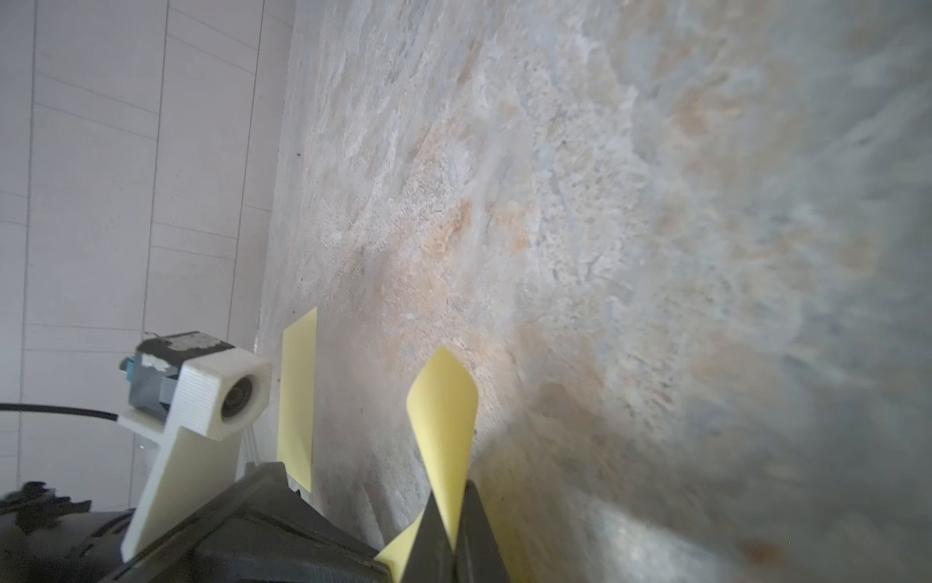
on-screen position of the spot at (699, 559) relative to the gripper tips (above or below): below
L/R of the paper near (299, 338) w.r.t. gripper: left
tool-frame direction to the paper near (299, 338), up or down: down
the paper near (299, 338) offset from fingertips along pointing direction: 22.8 cm
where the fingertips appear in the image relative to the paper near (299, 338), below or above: below
